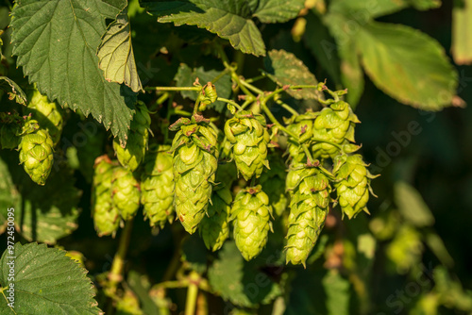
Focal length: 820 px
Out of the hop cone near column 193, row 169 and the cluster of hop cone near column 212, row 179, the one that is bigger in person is the cluster of hop cone.
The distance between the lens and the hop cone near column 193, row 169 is 304 mm.
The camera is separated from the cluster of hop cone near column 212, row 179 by 310 mm.
